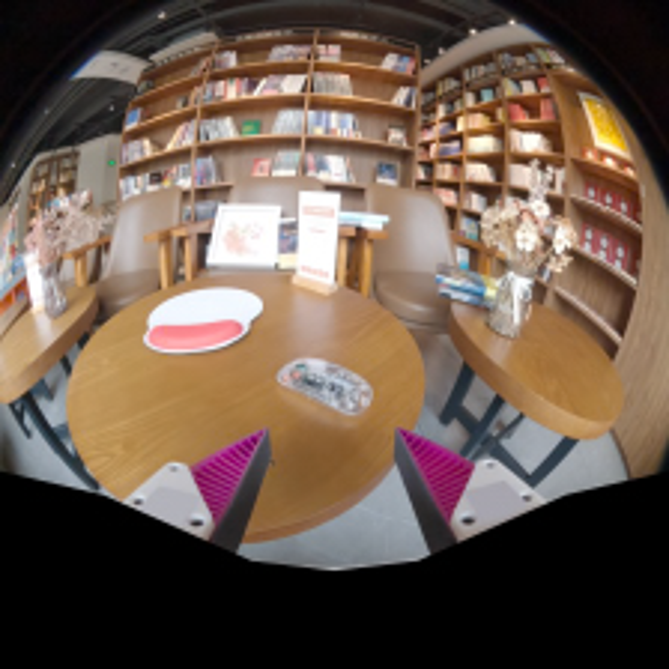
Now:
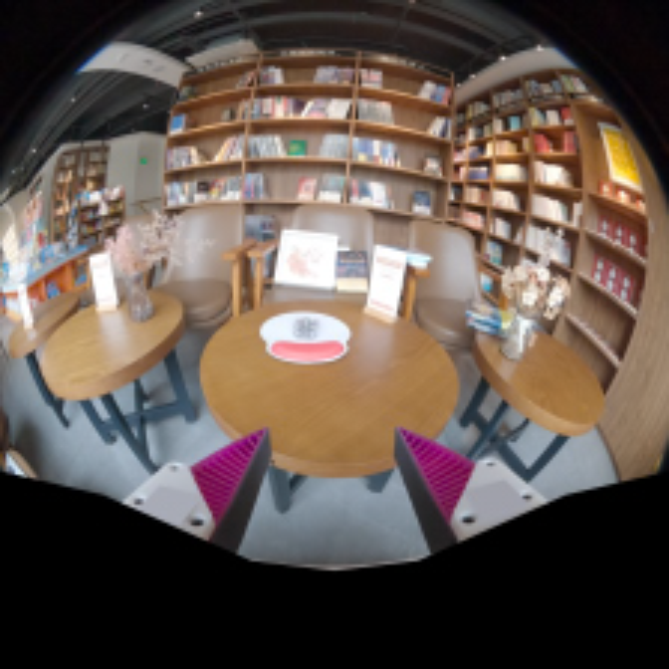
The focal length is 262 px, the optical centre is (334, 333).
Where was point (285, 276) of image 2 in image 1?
[221, 256]
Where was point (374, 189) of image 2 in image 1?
[332, 163]
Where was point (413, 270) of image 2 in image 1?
[366, 232]
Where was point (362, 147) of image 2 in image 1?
[319, 121]
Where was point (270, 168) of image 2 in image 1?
[223, 152]
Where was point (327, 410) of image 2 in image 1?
[183, 428]
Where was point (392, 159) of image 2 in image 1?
[352, 131]
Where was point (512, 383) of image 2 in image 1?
[510, 371]
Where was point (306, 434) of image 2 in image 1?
[145, 465]
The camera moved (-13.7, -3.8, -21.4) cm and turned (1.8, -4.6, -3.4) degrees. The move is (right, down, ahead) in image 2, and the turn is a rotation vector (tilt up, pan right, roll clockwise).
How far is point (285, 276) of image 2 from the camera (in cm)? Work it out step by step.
In image 1: (221, 256)
Lens distortion: too large to triangulate
Depth ~ 126.5 cm
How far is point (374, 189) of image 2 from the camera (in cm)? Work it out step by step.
In image 1: (332, 163)
Lens distortion: too large to triangulate
Depth ~ 193.9 cm
